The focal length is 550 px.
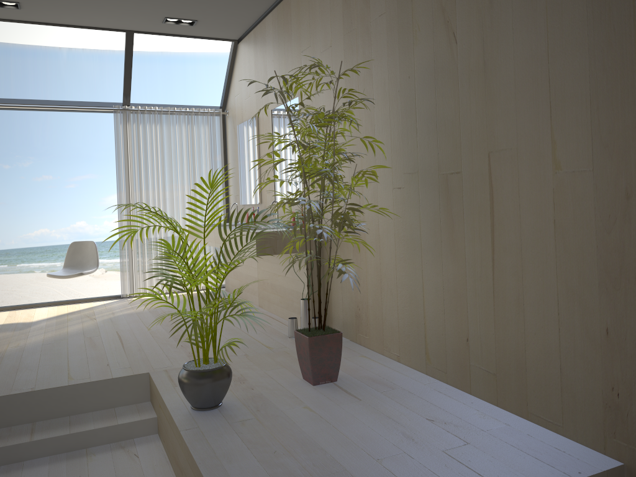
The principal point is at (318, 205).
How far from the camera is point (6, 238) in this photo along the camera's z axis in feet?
47.6

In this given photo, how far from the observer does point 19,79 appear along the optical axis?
1472 cm

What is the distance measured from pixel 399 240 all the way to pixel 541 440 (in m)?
1.34

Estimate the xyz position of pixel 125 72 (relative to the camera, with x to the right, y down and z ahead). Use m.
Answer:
(-2.02, -1.39, 5.78)

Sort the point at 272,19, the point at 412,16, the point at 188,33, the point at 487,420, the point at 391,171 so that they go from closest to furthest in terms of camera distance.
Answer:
the point at 487,420
the point at 412,16
the point at 391,171
the point at 272,19
the point at 188,33

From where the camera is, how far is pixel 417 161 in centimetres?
303

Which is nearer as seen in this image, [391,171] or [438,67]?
[438,67]

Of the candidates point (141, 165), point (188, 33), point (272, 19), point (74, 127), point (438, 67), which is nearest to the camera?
point (438, 67)

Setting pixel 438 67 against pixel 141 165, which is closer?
pixel 438 67

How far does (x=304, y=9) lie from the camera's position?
4332 millimetres

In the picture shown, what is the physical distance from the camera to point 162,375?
3201 millimetres

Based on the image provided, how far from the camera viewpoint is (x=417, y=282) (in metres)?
3.07

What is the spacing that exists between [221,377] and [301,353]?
0.54m

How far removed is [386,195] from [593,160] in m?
1.44

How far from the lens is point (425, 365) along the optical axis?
303cm

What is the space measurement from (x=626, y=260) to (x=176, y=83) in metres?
15.5

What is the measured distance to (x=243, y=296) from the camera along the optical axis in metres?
5.67

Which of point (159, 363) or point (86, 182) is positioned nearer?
point (159, 363)

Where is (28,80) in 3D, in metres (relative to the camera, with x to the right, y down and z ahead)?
(-7.81, -3.37, 14.81)

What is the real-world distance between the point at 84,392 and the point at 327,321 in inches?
69.1

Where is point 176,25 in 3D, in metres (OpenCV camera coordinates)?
(-1.38, -1.76, 5.36)

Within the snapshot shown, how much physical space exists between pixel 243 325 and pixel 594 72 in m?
3.28

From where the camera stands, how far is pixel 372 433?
2289 mm
